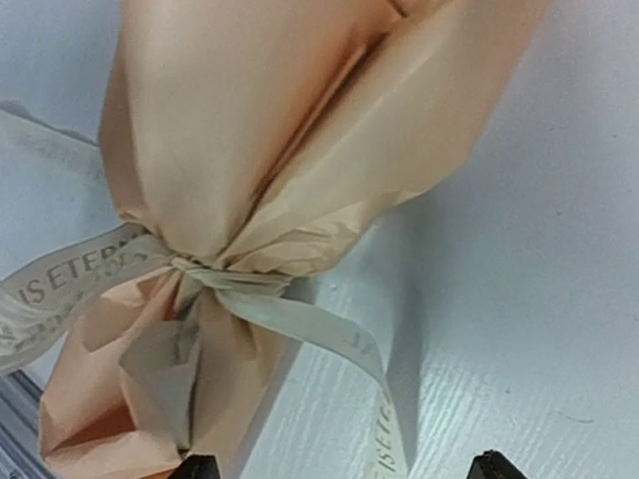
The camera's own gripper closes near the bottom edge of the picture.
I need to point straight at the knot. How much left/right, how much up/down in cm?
Left by 4.1 centimetres, up by 1.0 centimetres.
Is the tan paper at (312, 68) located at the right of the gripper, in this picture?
Nope.
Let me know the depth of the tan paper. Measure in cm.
12.4 centimetres.
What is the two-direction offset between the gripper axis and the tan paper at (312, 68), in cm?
Left by 1.0 centimetres, up by 7.6 centimetres.
